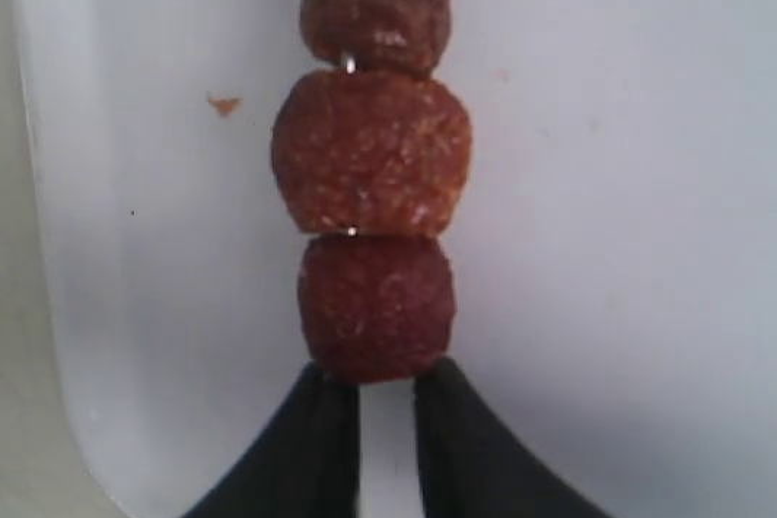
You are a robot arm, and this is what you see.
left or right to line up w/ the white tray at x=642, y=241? Right
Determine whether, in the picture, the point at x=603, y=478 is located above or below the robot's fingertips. Below
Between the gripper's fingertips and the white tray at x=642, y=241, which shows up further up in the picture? The white tray at x=642, y=241
